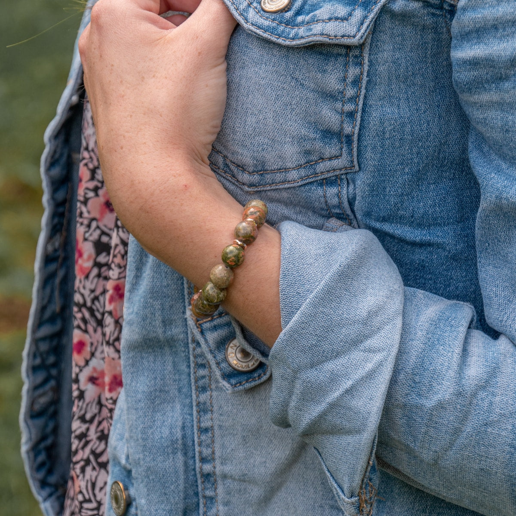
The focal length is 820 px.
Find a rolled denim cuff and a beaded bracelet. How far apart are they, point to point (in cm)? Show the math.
Rolled denim cuff: at (337, 350), depth ≈ 34.6 cm
Beaded bracelet: at (229, 261), depth ≈ 35.9 cm
Gap in the image plane ≈ 5.9 cm
Depth gap = 35.9 - 34.6 = 1.3 cm
Distance = √(gap in the image plane² + depth gap²) = √(5.9² + 1.3²) = 6.0 cm
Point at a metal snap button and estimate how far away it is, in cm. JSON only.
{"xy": [240, 357], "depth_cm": 41.2}
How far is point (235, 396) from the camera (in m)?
0.42
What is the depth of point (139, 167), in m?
0.38
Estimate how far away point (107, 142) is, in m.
0.39
